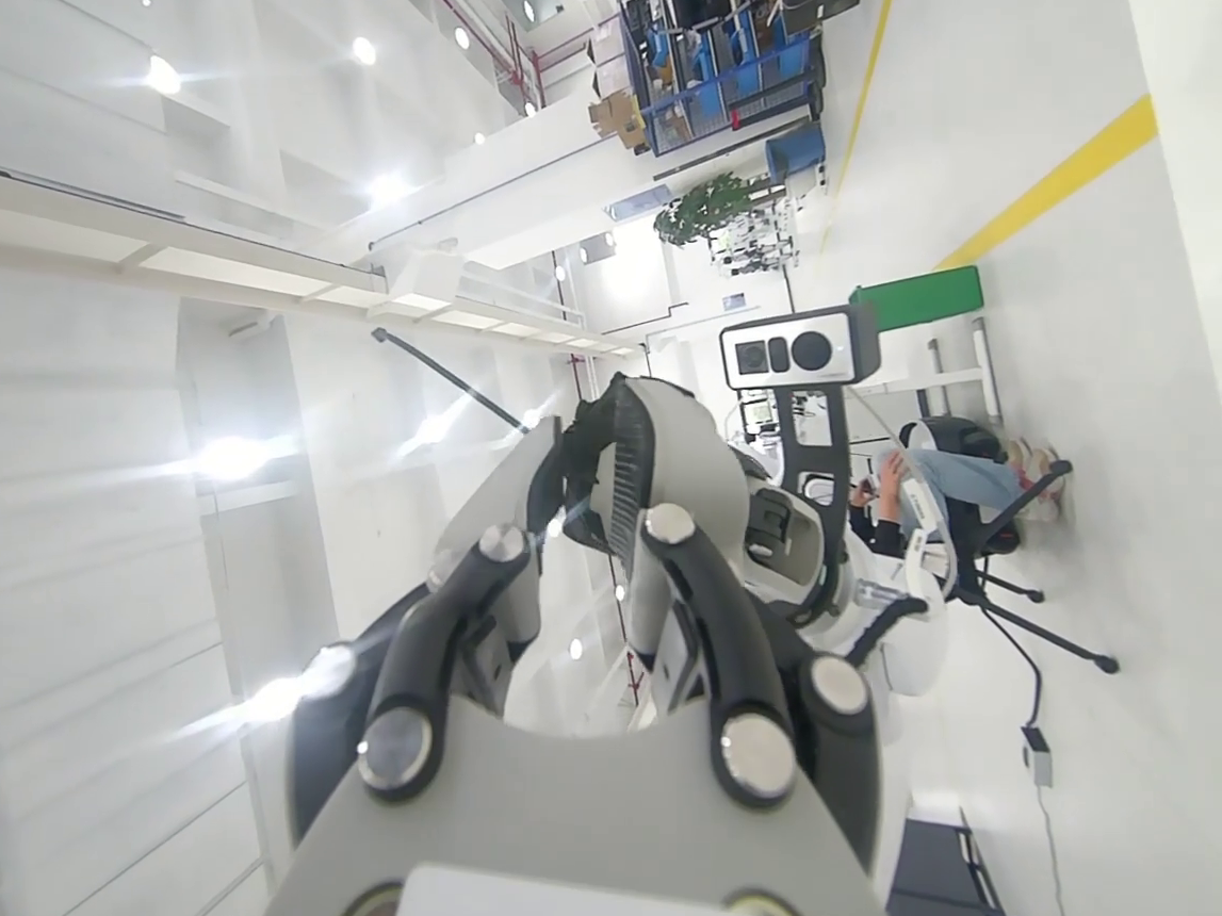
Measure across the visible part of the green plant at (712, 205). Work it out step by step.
Actual size ≈ 109.3 cm
Edges: (663, 239), (746, 182)
Apparent size = √((746 − 663)² + (239 − 182)²) = 101 px
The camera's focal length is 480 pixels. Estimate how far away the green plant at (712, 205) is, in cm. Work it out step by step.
Depth = focal length × actual size ÷ apparent size = 480 × 109.3 ÷ 101 = 519.4 cm
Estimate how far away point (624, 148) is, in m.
4.83
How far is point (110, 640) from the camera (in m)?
3.19
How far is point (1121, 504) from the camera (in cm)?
145.6
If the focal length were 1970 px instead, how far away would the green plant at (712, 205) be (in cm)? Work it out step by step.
Depth = focal length × actual size ÷ apparent size = 1970 × 109.3 ÷ 101 = 2131.9 cm
